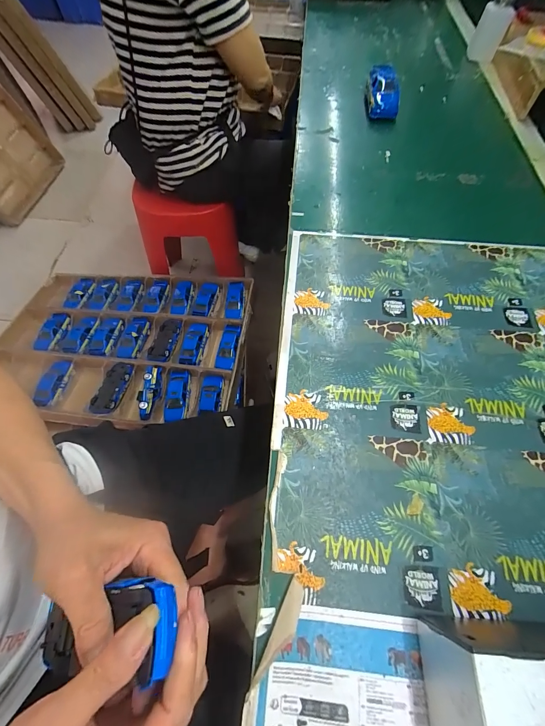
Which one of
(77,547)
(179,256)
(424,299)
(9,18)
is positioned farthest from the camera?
(9,18)

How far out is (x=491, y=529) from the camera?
266 mm

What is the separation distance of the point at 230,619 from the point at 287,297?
87.3 cm

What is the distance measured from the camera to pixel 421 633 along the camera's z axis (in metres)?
0.233

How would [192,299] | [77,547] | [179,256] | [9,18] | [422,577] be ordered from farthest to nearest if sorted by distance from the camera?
[9,18] > [179,256] > [192,299] > [422,577] > [77,547]

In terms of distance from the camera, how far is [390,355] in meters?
0.346

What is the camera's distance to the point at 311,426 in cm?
30.9

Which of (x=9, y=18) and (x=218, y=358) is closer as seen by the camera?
(x=218, y=358)

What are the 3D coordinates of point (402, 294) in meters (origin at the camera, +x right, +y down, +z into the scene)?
(0.163, -0.086, 0.385)

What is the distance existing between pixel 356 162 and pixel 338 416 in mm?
445

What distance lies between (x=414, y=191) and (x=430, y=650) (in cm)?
55.0

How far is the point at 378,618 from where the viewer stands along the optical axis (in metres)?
0.238

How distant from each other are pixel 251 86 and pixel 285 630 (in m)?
0.985

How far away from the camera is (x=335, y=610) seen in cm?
24.1

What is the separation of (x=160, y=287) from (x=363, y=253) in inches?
26.65

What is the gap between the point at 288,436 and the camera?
30.5 centimetres

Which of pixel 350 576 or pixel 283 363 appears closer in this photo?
pixel 350 576

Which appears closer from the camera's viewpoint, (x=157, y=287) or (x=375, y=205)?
(x=375, y=205)

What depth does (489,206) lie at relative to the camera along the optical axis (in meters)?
0.466

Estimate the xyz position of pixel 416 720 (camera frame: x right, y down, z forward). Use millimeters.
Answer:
(99, 246, 212)

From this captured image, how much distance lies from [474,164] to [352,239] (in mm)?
265

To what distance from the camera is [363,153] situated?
529mm

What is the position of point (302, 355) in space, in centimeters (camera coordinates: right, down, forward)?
(3.4, -0.9, 34.7)
